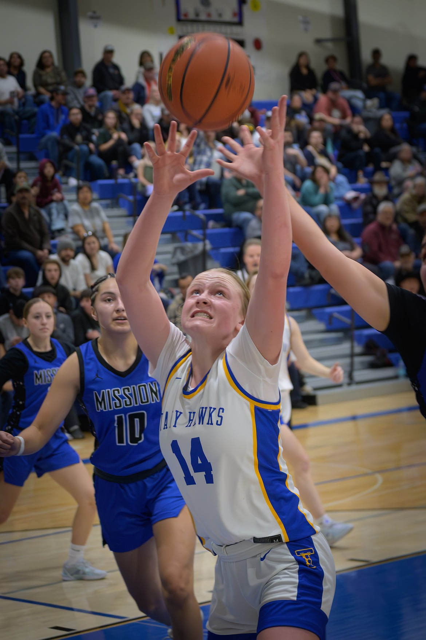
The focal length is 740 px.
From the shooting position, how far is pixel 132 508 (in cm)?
346

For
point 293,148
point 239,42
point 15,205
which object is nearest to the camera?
point 15,205

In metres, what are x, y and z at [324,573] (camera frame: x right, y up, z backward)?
(0.35, -0.80, -2.34)

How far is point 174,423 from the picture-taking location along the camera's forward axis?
2.45 metres

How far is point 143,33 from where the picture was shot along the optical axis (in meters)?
16.1

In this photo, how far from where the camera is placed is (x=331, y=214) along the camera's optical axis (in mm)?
12023

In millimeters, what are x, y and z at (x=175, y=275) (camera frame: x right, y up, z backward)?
(-576, 688, -11406)

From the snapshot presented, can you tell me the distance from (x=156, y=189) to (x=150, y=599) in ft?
6.50

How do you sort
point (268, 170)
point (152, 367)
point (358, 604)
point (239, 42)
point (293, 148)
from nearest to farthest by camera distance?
point (268, 170) < point (152, 367) < point (358, 604) < point (293, 148) < point (239, 42)

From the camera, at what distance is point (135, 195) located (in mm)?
11641

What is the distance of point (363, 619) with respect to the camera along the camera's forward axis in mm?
3787

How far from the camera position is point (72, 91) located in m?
13.7

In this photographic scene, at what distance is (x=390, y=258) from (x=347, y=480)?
644cm

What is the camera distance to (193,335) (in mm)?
2494

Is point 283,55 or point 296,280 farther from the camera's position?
point 283,55

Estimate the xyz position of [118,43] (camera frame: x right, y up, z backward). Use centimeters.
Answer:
(-203, 591, -1582)

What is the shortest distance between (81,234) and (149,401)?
301 inches

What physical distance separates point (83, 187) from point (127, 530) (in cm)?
820

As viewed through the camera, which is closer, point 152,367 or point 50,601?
point 152,367

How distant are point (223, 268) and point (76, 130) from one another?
34.1 feet

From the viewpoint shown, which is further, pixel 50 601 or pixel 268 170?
pixel 50 601

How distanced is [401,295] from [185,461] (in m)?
0.87

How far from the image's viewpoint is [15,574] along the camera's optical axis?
16.2 feet
